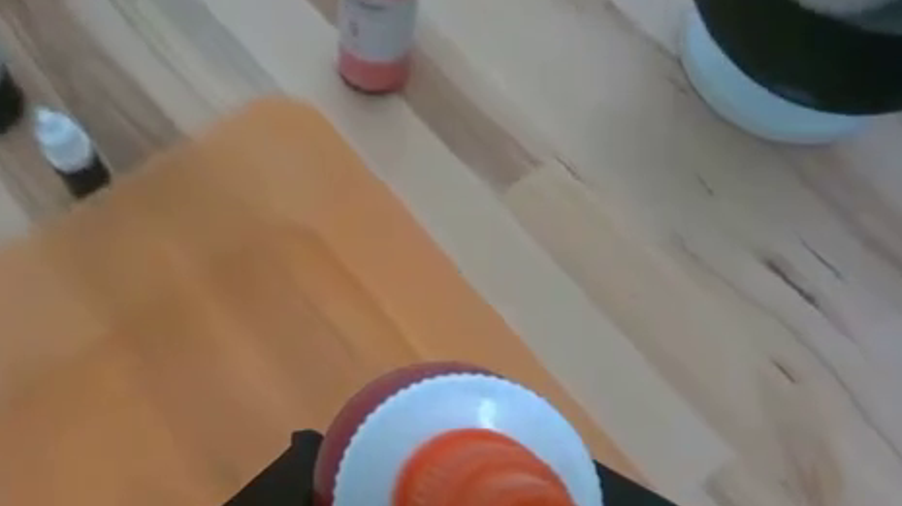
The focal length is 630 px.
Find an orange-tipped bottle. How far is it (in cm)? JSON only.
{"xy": [456, 505], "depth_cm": 6.3}
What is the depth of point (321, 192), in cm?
28.7
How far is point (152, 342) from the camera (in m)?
0.261
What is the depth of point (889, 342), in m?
0.273
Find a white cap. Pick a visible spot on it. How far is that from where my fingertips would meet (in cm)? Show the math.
Where the fingertips would meet: at (428, 455), depth ~ 10.9 cm
White cap: at (68, 152), depth ~ 25.1 cm
Ahead = object depth - fingertip depth = 25.1 - 10.9 = 14.2 cm
Right of the fingertips ~ -13.0 cm
Down from the fingertips ~ -9.7 cm
Straight-line distance = sqrt(ahead**2 + right**2 + down**2) = sqrt(14.2**2 + (-13.0)**2 + (-9.7)**2) = 21.6 cm
